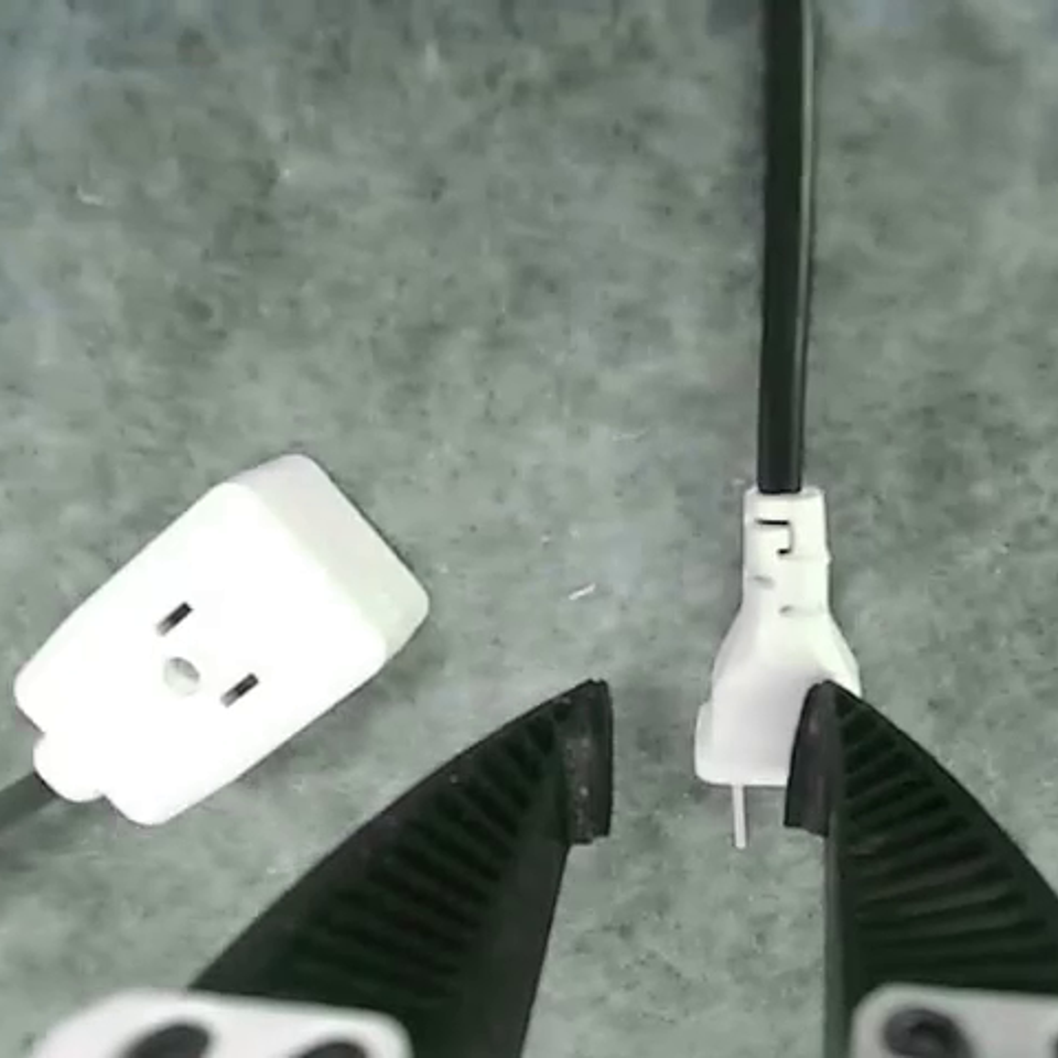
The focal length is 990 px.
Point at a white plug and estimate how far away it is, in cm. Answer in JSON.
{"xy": [774, 640], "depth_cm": 12.9}
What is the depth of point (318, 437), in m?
0.14
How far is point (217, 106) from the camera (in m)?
0.12
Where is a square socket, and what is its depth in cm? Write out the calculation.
Position in the image: (217, 640)
Endpoints: (128, 563), (284, 741)
Apparent size = sqrt((284 - 128)^2 + (741 - 563)^2) = 237 px
Actual size ≈ 2.9 cm
Depth = focal length * actual size / apparent size = 990 * 2.9 / 237 = 12.1 cm
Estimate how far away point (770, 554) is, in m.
0.13
